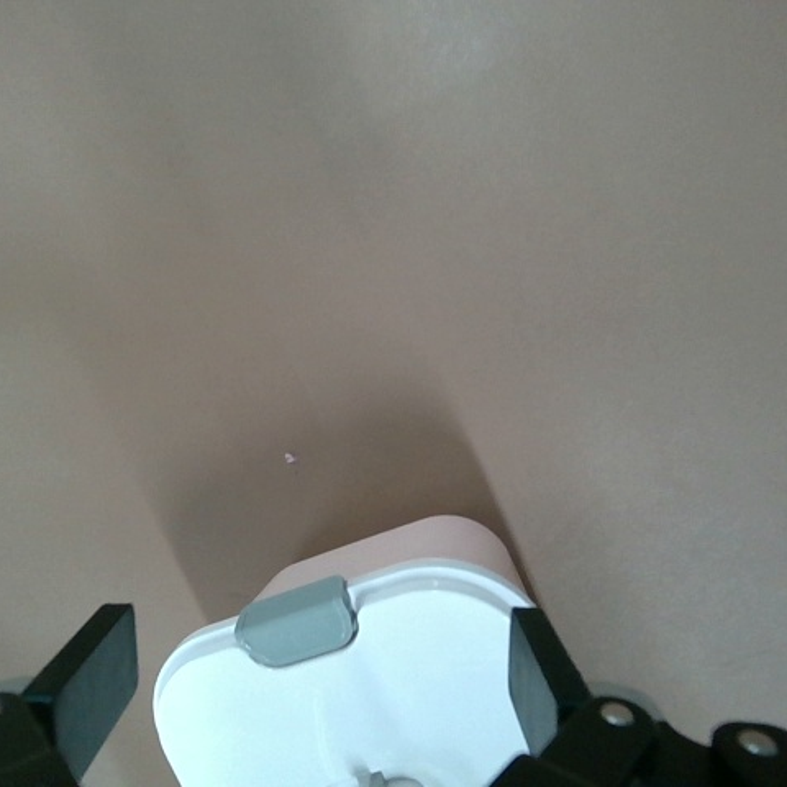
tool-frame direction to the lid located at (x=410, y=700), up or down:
down
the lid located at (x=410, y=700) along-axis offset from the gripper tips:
15 centimetres
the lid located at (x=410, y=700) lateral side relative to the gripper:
right
